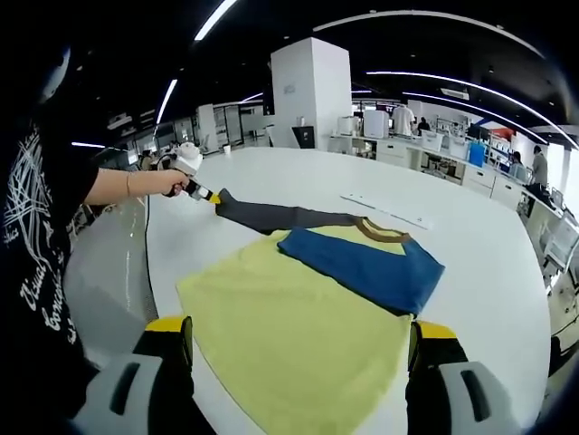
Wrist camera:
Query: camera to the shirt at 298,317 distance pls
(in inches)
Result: 9.8 in
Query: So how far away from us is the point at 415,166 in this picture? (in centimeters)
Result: 231.5 cm
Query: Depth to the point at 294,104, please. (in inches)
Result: 101.6 in
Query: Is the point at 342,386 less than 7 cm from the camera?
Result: No
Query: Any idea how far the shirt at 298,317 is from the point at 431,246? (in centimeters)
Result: 32.8 cm
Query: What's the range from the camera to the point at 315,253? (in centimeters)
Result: 35.9 cm
